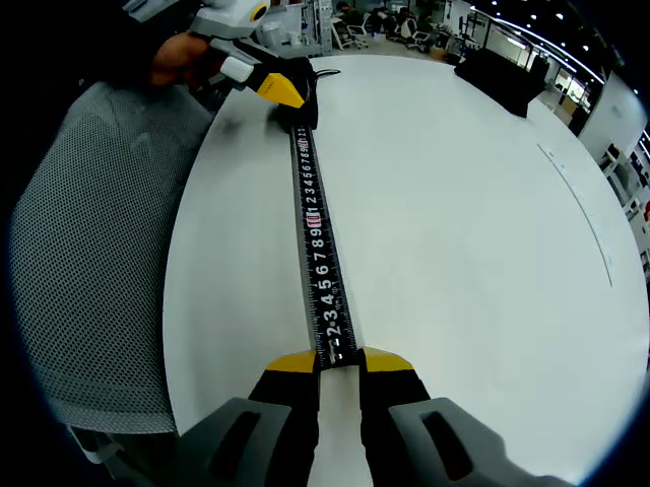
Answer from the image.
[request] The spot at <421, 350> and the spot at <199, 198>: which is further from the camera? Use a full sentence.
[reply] Between the spot at <421, 350> and the spot at <199, 198>, the object deeper in the scene is the spot at <199, 198>.
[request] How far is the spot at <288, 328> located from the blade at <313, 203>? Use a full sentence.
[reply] distance from the spot at <288, 328> to the blade at <313, 203> is roughly 9.5 cm
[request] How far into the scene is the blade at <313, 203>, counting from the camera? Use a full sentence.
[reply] The scene depth at the blade at <313, 203> is 16.6 cm.
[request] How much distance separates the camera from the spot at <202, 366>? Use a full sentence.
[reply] The camera sees the spot at <202, 366> at a depth of 12.1 cm.
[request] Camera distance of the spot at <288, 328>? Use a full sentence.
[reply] In this image, the depth of the spot at <288, 328> is roughly 13.4 cm.
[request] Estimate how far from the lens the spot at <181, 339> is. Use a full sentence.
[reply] The scene depth at the spot at <181, 339> is 12.9 cm.
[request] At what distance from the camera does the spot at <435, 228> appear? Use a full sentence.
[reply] The spot at <435, 228> has a depth from the camera of 16.2 cm.
